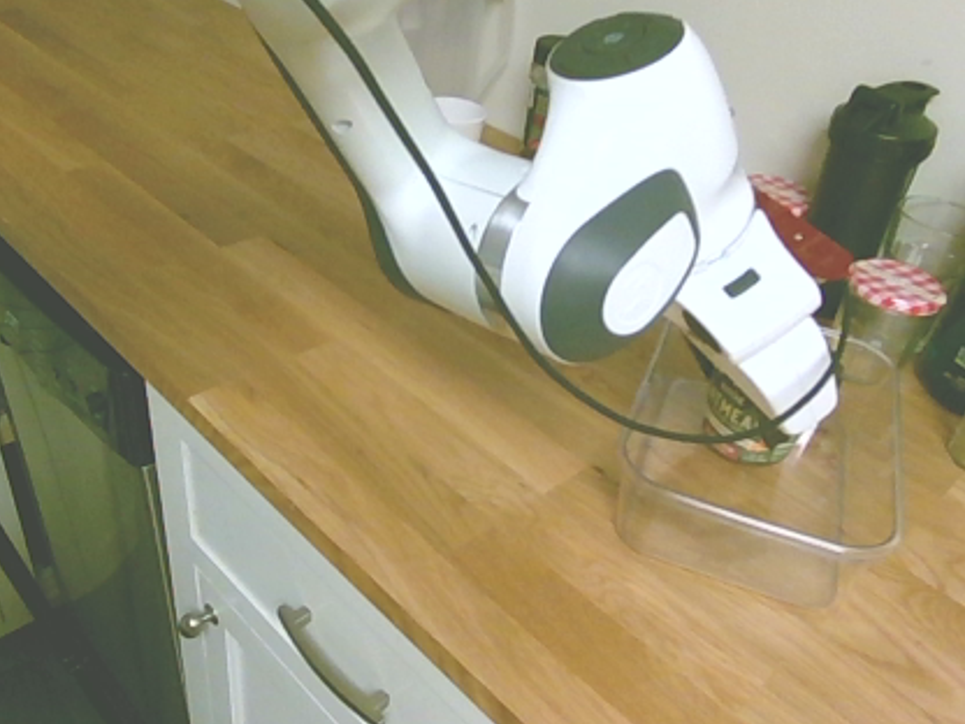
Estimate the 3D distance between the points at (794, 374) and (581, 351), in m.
0.145
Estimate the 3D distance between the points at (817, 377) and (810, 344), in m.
0.023
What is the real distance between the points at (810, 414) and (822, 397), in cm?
1.2
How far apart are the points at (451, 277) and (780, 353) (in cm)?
19.5
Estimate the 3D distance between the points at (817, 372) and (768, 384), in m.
0.031
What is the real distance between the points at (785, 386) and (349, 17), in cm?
33.0
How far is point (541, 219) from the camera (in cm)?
44.6
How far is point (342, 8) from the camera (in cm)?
32.5
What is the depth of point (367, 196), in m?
0.512
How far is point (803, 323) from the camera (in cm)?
52.1
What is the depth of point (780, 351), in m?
0.521
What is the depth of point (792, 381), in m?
0.527
